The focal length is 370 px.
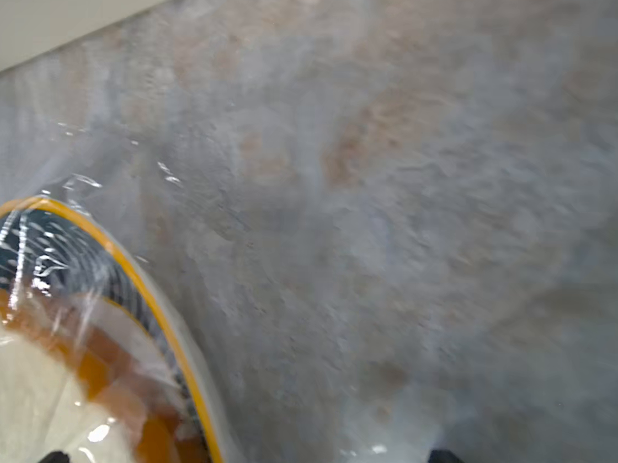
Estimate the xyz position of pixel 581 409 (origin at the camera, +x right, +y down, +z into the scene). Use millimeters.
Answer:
(60, 37, 89)

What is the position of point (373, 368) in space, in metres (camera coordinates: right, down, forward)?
(0.018, 0.038, 0.109)

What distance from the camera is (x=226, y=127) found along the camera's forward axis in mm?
133

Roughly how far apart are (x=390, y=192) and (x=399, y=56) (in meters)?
0.03

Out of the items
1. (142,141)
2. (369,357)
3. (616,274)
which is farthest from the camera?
(142,141)

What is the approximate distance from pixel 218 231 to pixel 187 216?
0.02 meters

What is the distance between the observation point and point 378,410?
0.11m

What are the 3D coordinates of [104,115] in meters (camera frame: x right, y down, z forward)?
(-0.095, -0.050, 0.164)

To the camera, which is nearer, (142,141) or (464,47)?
(464,47)

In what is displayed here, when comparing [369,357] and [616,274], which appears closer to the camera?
[616,274]

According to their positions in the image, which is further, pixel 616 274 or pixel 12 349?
pixel 12 349

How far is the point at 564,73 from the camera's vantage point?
9.3cm

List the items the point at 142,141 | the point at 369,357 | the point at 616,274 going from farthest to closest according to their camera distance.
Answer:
the point at 142,141 > the point at 369,357 > the point at 616,274

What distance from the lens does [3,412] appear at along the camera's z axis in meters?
0.12

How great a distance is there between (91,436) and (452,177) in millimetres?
125

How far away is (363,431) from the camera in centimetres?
11.0

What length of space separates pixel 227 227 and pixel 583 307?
10.1 centimetres

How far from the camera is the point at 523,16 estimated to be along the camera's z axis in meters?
0.10

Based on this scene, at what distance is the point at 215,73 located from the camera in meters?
0.14

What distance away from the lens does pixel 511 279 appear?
0.314 ft

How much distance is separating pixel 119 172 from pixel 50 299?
0.06 meters

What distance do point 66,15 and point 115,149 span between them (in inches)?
2.11

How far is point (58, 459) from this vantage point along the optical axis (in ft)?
0.26
